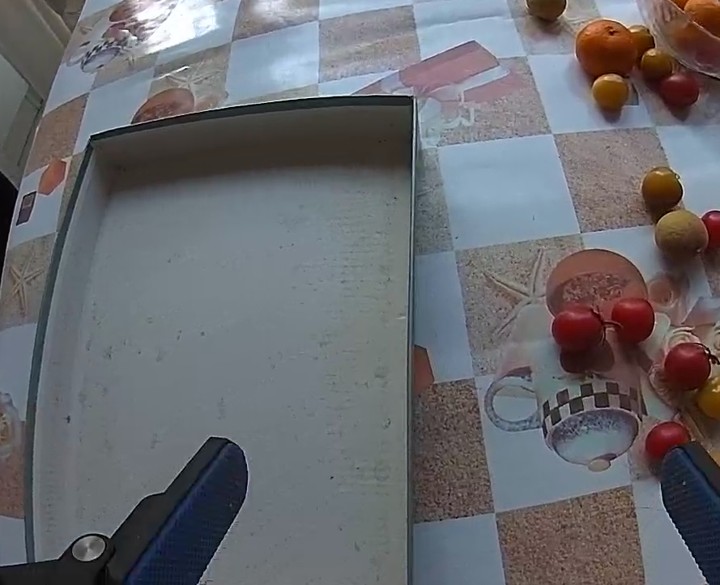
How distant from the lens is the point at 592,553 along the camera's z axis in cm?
18.8

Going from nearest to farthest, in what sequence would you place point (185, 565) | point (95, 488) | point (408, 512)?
point (185, 565)
point (408, 512)
point (95, 488)

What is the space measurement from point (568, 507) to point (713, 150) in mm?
224

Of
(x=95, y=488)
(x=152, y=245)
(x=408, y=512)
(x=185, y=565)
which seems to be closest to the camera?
(x=185, y=565)

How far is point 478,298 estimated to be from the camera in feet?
0.78

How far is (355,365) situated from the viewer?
235 millimetres

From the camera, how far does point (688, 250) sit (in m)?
0.20

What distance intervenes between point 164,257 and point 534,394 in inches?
8.41

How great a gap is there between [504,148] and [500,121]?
0.02 metres

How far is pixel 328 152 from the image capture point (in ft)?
0.90

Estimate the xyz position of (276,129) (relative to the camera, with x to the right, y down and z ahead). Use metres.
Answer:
(-0.050, -0.093, 0.276)

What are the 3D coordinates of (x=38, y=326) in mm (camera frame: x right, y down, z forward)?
(-198, 19, 259)

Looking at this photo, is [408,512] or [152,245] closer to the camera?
[408,512]

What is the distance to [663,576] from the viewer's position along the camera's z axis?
17.5 centimetres

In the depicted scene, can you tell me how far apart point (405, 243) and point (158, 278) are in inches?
5.58

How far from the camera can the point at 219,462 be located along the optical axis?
10.3cm

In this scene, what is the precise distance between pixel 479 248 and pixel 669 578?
19.2 centimetres

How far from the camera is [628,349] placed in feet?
0.70

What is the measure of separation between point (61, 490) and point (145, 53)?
1.054 ft

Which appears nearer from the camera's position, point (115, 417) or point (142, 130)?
point (115, 417)

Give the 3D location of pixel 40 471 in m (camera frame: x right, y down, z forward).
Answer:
(-0.199, 0.104, 0.245)

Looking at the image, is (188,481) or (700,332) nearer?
(188,481)

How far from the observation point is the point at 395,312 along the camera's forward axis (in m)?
0.24
